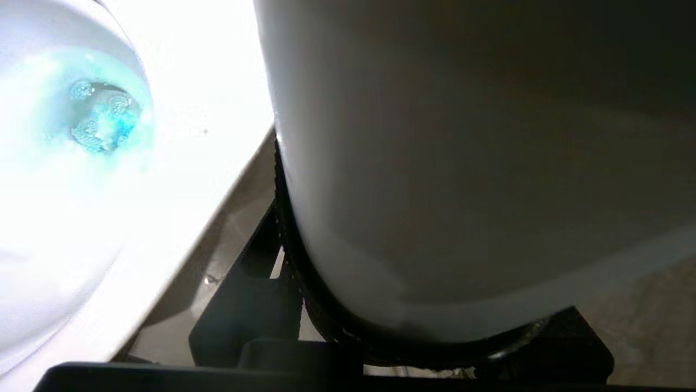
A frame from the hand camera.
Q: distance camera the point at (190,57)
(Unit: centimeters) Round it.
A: approximately 27 centimetres
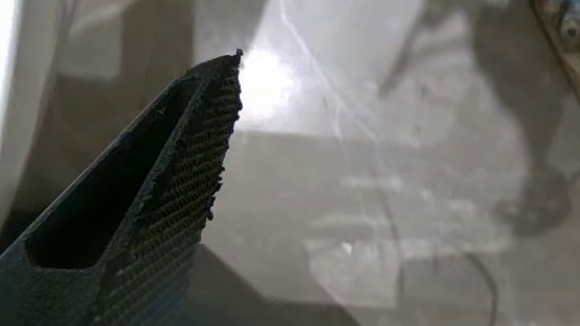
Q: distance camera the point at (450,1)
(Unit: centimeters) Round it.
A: approximately 60 centimetres
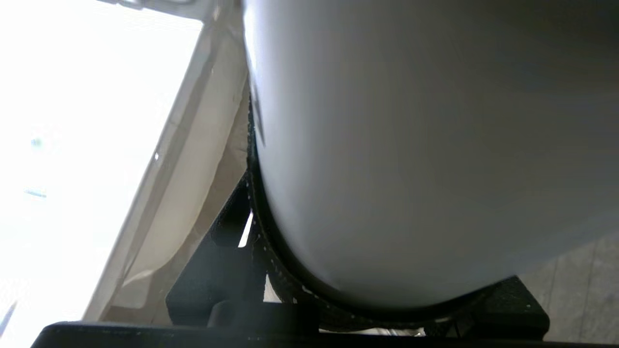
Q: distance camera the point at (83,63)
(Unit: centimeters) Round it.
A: approximately 24 centimetres
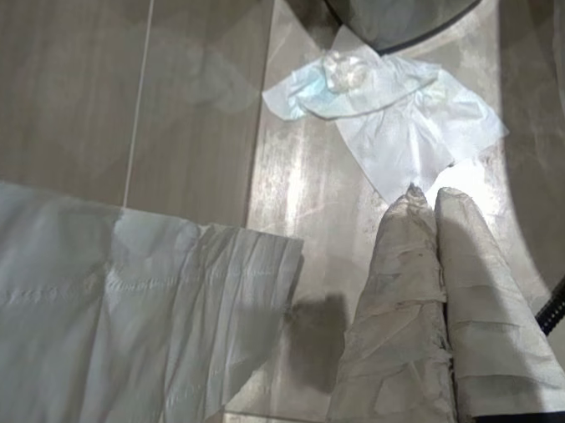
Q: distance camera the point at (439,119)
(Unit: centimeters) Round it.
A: approximately 63 centimetres
